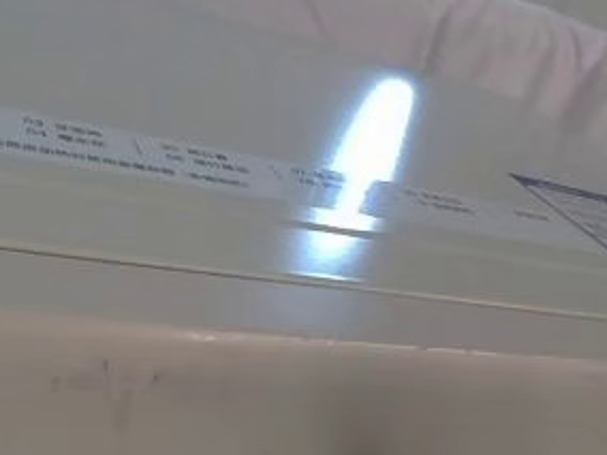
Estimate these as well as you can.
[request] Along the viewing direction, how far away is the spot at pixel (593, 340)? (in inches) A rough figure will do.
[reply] 8 inches
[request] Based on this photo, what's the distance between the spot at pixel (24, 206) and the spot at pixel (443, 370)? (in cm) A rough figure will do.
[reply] 9 centimetres
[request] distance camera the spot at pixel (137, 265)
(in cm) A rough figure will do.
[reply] 17 centimetres
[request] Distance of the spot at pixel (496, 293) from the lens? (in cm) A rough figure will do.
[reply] 21 centimetres
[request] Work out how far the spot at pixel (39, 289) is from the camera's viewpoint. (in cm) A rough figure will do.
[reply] 16 centimetres
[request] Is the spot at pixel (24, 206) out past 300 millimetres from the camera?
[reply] no
